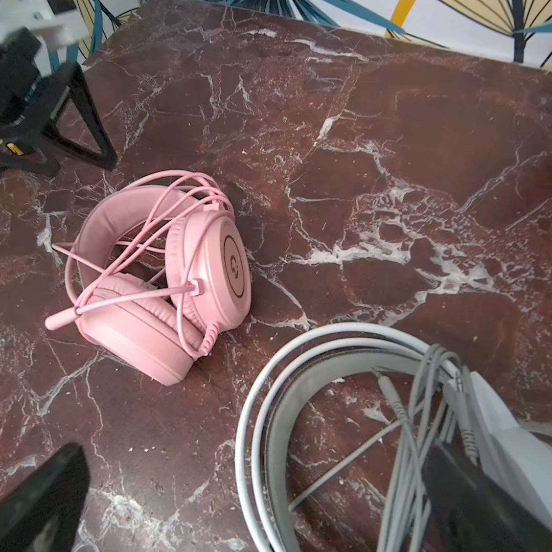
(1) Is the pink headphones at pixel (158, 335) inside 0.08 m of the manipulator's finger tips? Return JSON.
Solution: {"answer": false}
